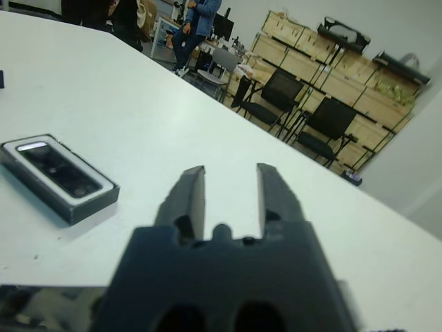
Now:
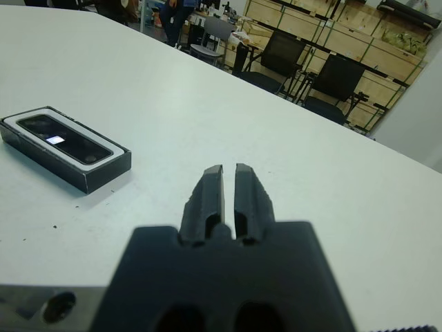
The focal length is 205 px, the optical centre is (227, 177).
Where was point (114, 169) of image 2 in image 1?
[100, 203]
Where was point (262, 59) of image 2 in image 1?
[263, 92]
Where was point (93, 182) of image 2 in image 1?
[78, 214]
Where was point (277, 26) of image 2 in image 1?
[280, 65]
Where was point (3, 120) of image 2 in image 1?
[3, 144]
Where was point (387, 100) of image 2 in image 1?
[375, 144]
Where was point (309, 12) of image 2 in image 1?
[310, 57]
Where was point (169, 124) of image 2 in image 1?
[162, 157]
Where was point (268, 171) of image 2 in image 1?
[249, 213]
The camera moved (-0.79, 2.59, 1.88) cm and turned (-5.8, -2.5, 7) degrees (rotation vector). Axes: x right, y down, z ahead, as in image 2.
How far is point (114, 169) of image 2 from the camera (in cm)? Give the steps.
Same point in image 1: (100, 203)
Lens distortion: small
Corrected for the turn = (100, 203) rotated by (5.8, 2.5, -7) degrees = (116, 196)
Parallax in y = 196 - 169 = 27 px
Pixels from centre = 196 - 177 = 19 px
Depth = (focal length · move down - pixels from centre · move ahead) / parallax = (205 · 2.59 - 19 · 1.88) / 27 = (530.95 - 35.72) / 27 = 495.23 / 27 = 18.3 cm
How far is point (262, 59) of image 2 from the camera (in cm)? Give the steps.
Same point in image 1: (263, 92)
Lens distortion: small
Corrected for the turn = (263, 92) rotated by (5.8, 2.5, -7) degrees = (262, 61)
Parallax in y = 61 - 59 = 2 px, too small to triangulate
Estimated depth ≈ 318.3 cm
